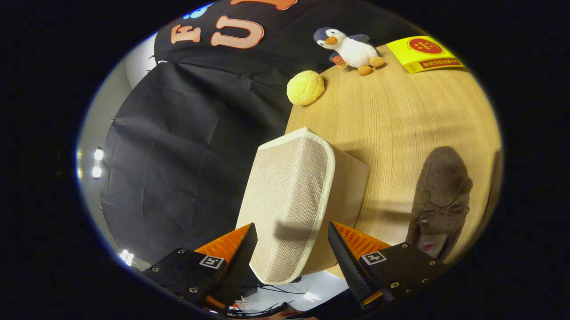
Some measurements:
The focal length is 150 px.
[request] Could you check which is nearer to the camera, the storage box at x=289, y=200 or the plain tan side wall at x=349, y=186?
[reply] I'd say the storage box.
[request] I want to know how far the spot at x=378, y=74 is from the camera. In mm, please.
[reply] Somewhere near 269 millimeters.
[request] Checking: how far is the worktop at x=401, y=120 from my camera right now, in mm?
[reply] I'd estimate 215 millimeters.
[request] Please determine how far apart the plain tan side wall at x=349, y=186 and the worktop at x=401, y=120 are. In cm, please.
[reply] It comes to 19.5 centimeters.
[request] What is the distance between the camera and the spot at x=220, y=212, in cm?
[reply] The spot at x=220, y=212 sits about 77.7 centimeters away.
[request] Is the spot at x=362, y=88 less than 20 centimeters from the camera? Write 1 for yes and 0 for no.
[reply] 0
